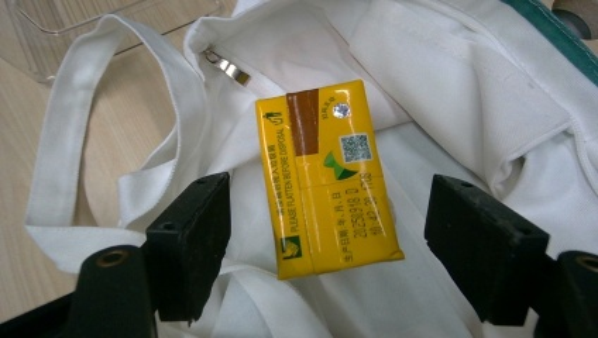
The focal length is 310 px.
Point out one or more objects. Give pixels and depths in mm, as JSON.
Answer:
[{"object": "yellow juice carton", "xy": [327, 180], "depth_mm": 100}, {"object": "rumpled white tote bag", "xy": [452, 90], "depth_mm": 192}]

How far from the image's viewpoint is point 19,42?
9.32 inches

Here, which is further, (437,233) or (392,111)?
(392,111)

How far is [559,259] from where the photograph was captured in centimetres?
6.3

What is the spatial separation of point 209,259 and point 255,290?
0.298ft

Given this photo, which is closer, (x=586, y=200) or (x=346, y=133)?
(x=346, y=133)

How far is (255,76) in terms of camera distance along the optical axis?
0.209 m

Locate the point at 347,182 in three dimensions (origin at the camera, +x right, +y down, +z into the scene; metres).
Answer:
(0.016, 0.004, 0.099)

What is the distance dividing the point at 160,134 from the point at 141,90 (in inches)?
1.55

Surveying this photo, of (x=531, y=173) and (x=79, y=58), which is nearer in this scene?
(x=531, y=173)

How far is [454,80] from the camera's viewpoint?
0.192m

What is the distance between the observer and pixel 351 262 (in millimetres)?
95

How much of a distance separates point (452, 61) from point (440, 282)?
5.53 inches

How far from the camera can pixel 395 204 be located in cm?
20.6

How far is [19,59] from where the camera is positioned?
9.17 inches

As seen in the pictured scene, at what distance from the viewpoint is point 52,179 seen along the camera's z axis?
0.198 m

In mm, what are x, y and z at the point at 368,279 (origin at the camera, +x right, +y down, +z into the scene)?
(44, 69, 191)

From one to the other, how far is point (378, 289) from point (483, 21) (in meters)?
0.179
